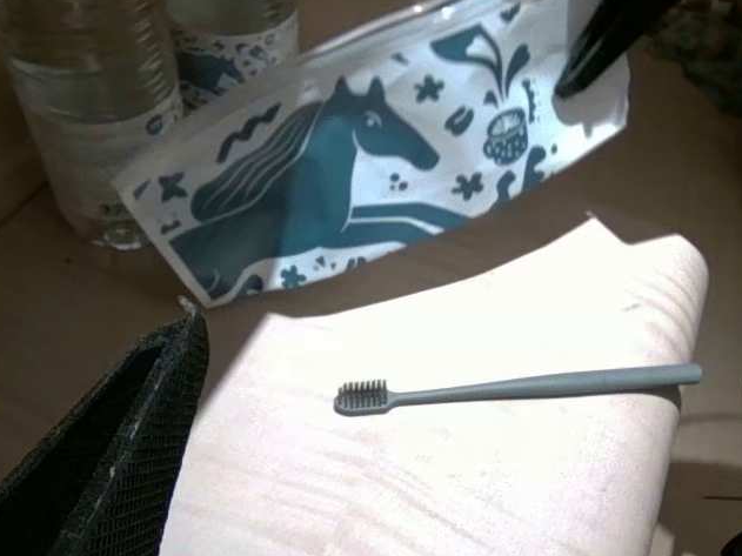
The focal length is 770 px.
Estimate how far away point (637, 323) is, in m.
0.404
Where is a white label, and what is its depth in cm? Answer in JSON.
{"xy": [221, 61], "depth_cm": 39.1}
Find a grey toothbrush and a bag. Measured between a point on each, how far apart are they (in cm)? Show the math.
Grey toothbrush: pixel (367, 399), depth ≈ 35.4 cm
Bag: pixel (403, 128), depth ≈ 32.9 cm
Offset in the image plane ≈ 11.8 cm
Depth offset = 35.4 − 32.9 = 2.5 cm
Distance = √(offset in the image plane² + depth offset²) = √(11.8² + 2.5²) = 12.1 cm
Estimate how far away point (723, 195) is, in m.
1.669
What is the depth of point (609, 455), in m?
0.356
